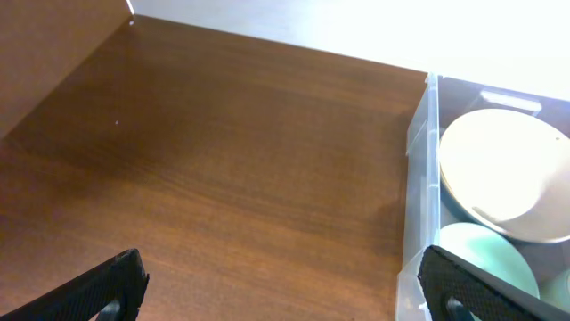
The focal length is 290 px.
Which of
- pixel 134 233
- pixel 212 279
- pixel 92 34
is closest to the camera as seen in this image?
pixel 212 279

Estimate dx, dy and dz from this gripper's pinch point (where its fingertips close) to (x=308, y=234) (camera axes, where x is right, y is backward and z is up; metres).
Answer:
(0.033, -0.325, -0.072)

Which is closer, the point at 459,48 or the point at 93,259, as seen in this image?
the point at 93,259

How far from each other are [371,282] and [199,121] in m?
0.387

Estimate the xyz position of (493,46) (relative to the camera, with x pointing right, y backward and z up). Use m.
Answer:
(0.401, -0.552, 0.221)

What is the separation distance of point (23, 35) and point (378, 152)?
642 mm

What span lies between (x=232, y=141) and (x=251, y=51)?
253 mm

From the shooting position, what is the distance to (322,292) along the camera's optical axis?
1.240ft

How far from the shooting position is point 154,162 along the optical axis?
1.561ft

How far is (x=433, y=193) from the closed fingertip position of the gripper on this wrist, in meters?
0.268

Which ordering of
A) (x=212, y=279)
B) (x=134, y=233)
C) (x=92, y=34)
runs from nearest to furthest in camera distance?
(x=212, y=279) < (x=134, y=233) < (x=92, y=34)

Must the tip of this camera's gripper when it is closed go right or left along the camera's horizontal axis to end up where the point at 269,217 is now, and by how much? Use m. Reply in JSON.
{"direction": "left", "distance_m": 0.024}

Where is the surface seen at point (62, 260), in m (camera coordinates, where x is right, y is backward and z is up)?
(-0.301, -0.385, -0.134)

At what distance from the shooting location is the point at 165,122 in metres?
0.524

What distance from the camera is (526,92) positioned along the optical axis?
610 millimetres

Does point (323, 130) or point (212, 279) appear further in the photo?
point (323, 130)

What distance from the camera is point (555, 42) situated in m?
0.520

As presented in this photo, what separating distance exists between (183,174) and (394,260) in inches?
13.55

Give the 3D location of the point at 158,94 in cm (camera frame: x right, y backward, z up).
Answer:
(-24.8, -56.1, 12.9)

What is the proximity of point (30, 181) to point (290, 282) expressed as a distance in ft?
1.415

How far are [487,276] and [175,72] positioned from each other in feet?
2.080

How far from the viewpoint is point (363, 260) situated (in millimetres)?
402

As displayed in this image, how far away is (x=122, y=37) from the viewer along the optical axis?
65.7 centimetres

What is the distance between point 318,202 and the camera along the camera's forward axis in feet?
1.469

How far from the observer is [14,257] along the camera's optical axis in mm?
385

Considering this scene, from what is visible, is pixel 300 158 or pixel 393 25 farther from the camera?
pixel 393 25

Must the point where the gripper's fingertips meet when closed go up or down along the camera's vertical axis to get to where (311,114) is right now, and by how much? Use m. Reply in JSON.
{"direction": "up", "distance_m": 0.122}
